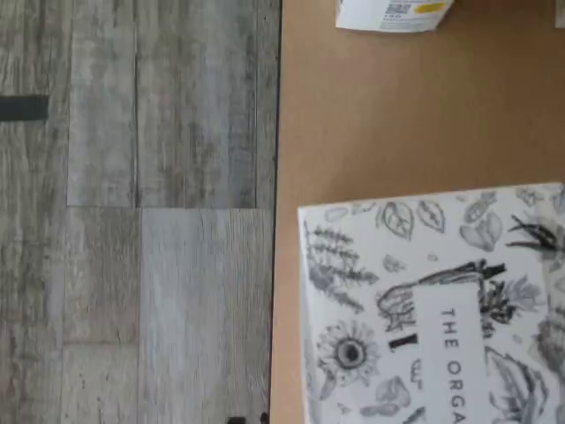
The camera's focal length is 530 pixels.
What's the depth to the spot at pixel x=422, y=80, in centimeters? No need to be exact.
Estimated at 31 centimeters.
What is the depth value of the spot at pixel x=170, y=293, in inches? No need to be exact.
Somewhere near 15 inches.
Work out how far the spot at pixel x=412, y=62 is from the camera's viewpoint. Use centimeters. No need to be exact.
31 centimeters from the camera.
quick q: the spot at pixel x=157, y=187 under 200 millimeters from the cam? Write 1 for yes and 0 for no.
0
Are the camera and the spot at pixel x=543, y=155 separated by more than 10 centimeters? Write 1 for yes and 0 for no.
1
